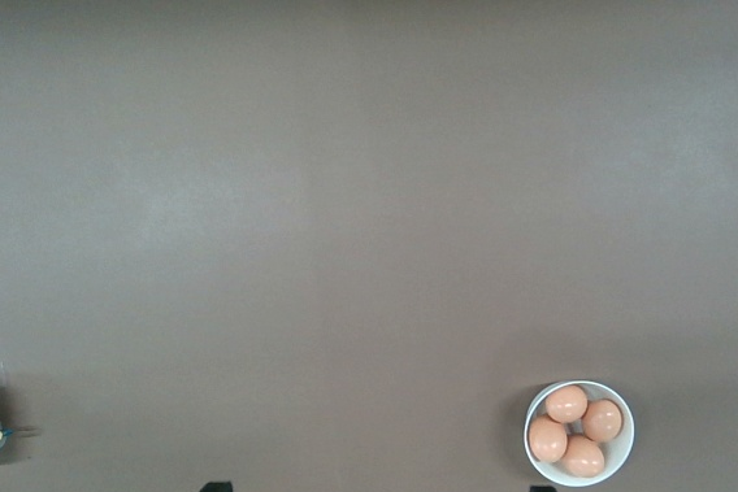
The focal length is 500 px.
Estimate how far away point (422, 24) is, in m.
0.529
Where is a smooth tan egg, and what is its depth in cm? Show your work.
Position in the image: (547, 434)
Edge pixels: (548, 418), (548, 461)
Size in the image = 461 − 418 = 43 px
True size ≈ 4.5 cm
Distance from the camera = focal length × true size ÷ size in the image = 500 × 4.5 ÷ 43 = 52.3 cm
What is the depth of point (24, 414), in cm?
58.7
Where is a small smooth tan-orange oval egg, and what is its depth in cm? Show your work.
Position in the image: (602, 421)
Edge pixels: (602, 400), (602, 442)
Size in the image = 442 − 400 = 42 px
True size ≈ 4.5 cm
Distance from the camera = focal length × true size ÷ size in the image = 500 × 4.5 ÷ 42 = 53.6 cm
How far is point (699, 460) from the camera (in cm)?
58.8
